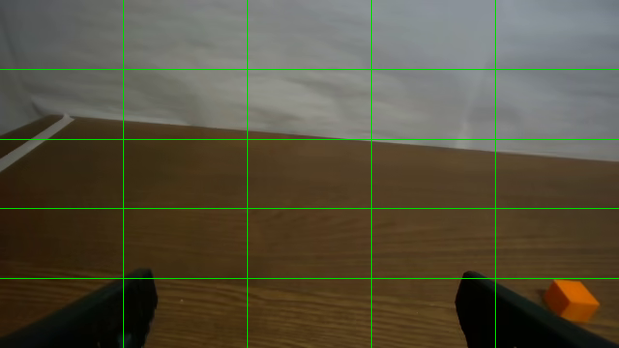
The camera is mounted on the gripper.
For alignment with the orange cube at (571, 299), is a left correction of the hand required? nope
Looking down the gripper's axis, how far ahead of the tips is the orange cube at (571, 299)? It's 0.139m.
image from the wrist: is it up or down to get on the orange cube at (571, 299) Looks like down.
